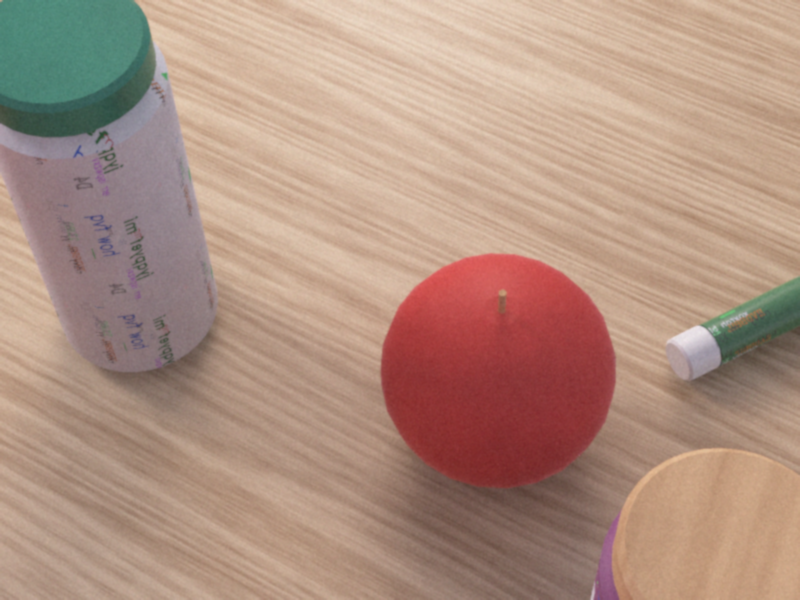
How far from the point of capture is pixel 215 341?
55.2 cm

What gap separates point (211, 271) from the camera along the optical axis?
1.773 feet

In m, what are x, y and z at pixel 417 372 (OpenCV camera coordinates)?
(0.006, 0.024, 0.470)

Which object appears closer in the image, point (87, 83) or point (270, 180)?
point (87, 83)

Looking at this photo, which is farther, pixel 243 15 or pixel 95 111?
pixel 243 15

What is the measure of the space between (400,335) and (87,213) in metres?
0.11

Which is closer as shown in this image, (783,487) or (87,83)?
(783,487)

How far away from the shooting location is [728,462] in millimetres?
372

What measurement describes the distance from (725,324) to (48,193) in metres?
0.25

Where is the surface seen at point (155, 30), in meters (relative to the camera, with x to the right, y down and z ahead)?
(-0.109, -0.120, 0.645)

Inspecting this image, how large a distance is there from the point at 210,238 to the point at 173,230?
9.2 centimetres

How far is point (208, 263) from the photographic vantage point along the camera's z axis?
533 mm

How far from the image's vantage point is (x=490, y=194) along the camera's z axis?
0.59 m

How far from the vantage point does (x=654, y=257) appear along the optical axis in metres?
0.57

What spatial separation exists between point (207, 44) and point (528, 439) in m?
0.27

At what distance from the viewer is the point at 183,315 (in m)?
0.52

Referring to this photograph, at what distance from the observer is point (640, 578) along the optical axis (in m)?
0.35
